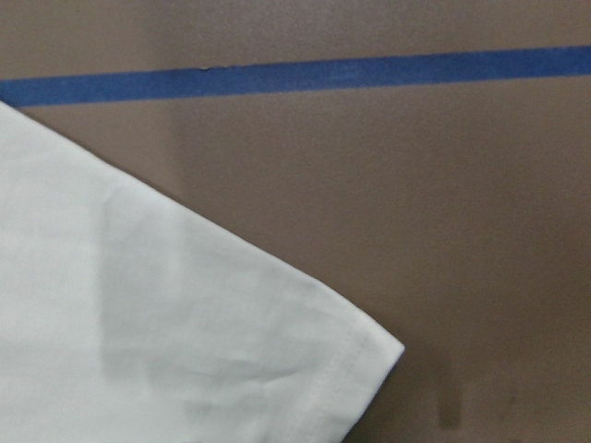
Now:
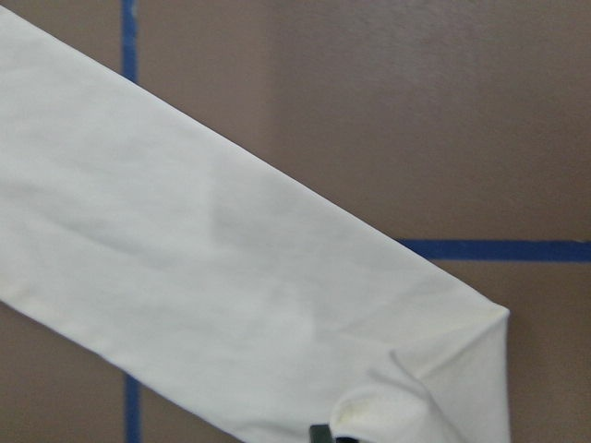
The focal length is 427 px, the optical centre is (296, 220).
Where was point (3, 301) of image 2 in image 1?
out of view
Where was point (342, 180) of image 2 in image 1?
out of view
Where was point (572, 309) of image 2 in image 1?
[214, 161]
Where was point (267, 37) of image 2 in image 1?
out of view
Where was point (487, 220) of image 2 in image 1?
[102, 49]
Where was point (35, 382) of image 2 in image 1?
out of view
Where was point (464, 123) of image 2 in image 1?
out of view
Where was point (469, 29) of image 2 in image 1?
out of view
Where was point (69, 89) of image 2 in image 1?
out of view
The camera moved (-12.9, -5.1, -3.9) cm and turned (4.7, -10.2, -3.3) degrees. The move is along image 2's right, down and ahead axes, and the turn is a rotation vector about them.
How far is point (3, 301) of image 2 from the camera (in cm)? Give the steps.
Match in image 1: out of view, so can't triangulate
Estimated depth: about 25.9 cm
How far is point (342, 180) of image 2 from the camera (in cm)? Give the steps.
Match in image 1: out of view, so can't triangulate
Estimated depth: about 21.9 cm
